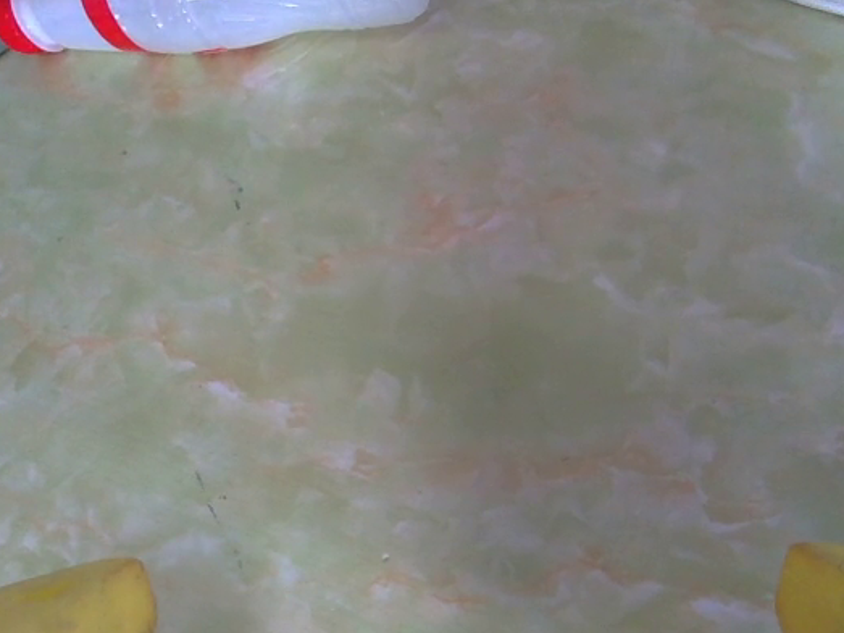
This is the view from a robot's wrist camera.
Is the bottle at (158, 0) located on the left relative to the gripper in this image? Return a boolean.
true
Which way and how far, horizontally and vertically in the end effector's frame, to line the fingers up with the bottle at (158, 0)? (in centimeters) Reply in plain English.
To line the gripper up with the bottle at (158, 0) in its own frame, it should move 12.0 cm to the left and 9.0 cm up.
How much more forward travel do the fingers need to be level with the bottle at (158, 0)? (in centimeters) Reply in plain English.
The bottle at (158, 0) lies ahead of the gripper tips, along the gripper axis, by 21.6 cm.
